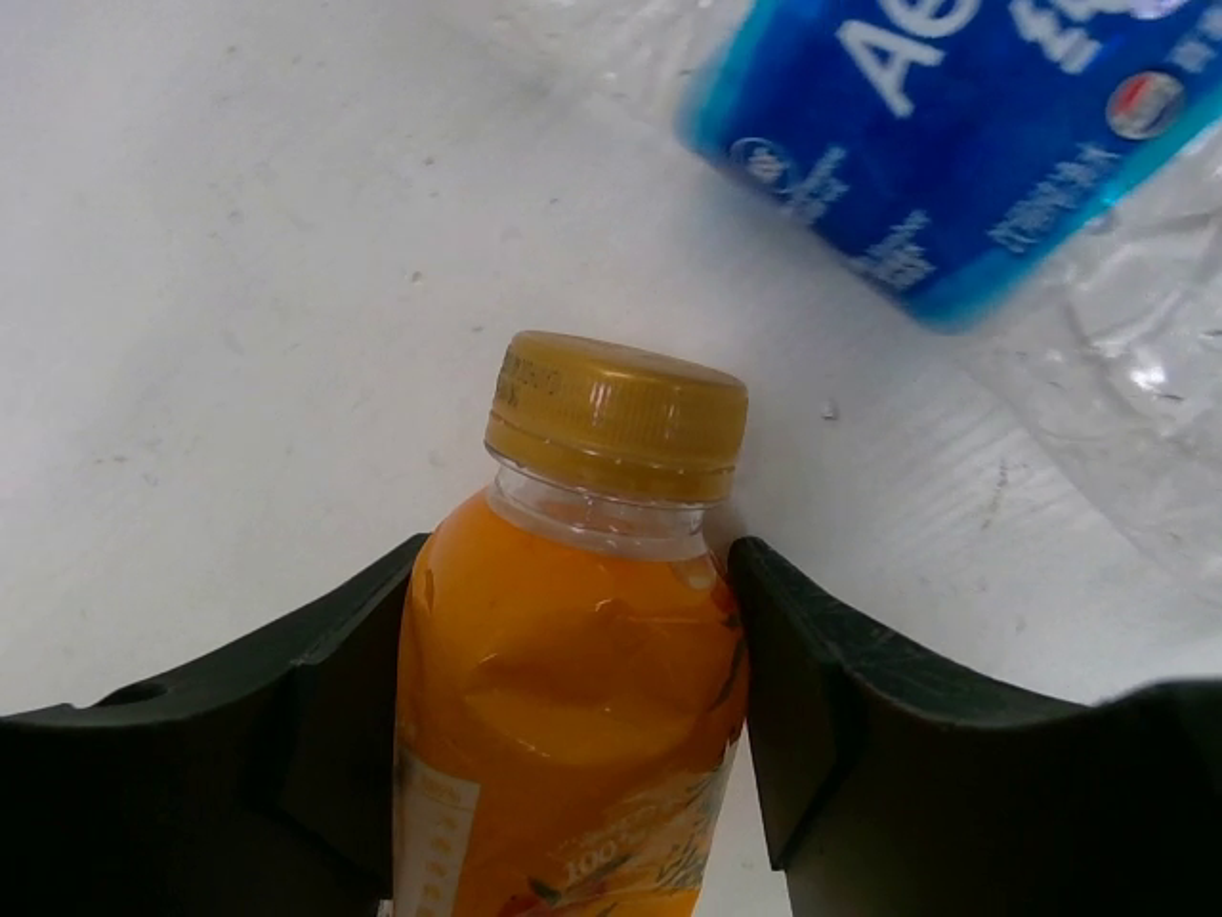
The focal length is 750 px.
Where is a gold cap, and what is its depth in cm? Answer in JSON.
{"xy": [615, 409], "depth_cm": 10.6}
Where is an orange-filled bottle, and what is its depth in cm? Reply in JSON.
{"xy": [564, 767], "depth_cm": 10.0}
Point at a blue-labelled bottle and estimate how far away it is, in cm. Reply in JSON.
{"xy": [955, 134], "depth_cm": 7.0}
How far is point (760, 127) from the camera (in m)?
0.080
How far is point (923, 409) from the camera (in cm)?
13.4
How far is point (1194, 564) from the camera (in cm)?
13.5
